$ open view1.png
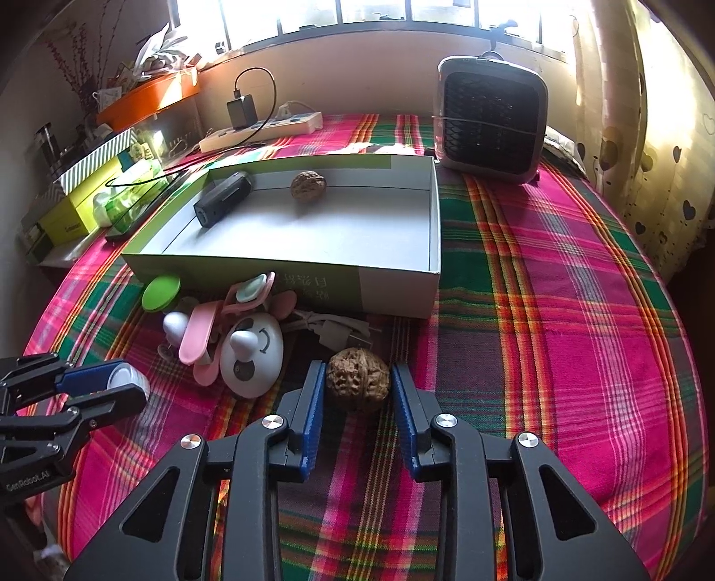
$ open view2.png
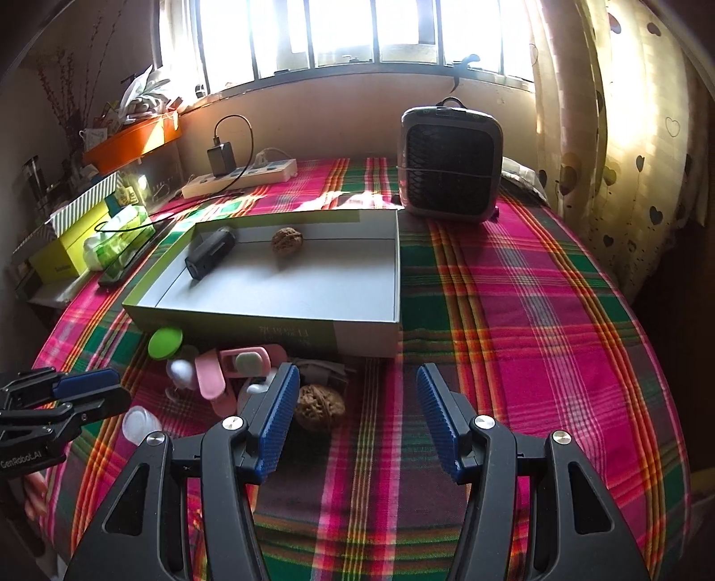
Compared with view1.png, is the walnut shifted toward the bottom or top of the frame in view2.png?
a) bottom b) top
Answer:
b
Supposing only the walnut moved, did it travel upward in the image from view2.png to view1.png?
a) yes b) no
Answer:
b
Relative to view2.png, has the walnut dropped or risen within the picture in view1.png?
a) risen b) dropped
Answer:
b
